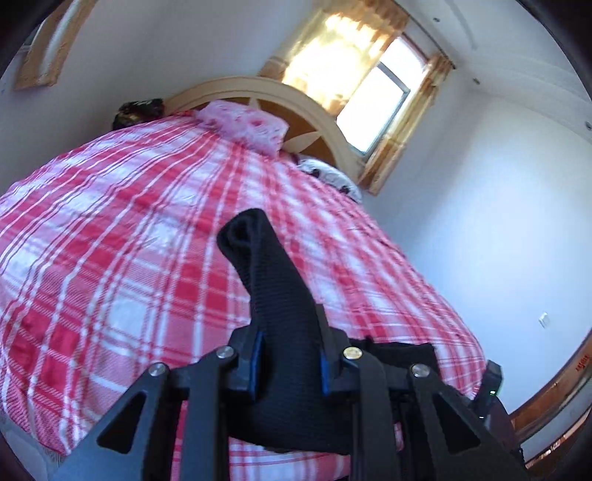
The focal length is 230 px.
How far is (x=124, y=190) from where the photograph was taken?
0.326 metres

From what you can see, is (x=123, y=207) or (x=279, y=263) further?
(x=123, y=207)

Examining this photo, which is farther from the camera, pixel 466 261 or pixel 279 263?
pixel 466 261

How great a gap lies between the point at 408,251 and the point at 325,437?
2.396 m

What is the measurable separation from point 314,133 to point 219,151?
1123mm

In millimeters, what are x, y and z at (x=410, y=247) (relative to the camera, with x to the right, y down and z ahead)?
(1257, -65, 2105)

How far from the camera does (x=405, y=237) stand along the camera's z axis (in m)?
2.199

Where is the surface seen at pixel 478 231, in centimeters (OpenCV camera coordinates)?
(166.5, -19.2, 146.5)

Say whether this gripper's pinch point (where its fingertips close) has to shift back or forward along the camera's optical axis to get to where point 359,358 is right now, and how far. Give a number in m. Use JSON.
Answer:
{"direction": "back", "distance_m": 0.053}

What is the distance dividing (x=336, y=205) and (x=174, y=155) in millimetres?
838

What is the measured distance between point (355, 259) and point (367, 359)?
2.031 feet

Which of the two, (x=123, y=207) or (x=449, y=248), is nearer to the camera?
(x=123, y=207)

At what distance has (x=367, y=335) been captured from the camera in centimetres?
39.6

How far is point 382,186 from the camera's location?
2.070 meters

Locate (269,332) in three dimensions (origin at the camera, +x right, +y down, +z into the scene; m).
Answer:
(-0.009, 0.035, 0.097)

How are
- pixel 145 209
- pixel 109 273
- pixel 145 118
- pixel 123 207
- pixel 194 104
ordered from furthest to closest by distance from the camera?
pixel 194 104
pixel 145 118
pixel 145 209
pixel 123 207
pixel 109 273

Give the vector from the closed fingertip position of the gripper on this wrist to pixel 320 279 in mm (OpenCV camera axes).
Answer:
(67, 20, 340)

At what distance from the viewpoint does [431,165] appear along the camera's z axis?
6.659ft

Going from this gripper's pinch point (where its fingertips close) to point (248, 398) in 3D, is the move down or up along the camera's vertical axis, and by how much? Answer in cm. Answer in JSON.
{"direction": "down", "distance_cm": 1.7}

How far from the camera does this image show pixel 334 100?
1.551 metres

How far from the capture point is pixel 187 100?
1303mm

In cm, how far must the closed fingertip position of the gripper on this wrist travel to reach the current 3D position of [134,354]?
16.4

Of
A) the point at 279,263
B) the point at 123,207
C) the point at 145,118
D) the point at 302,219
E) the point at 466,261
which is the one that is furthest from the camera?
the point at 466,261

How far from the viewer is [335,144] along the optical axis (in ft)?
5.773

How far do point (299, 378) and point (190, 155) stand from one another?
0.748 metres

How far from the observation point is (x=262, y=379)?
0.263 ft

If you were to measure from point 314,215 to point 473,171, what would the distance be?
1.985 m
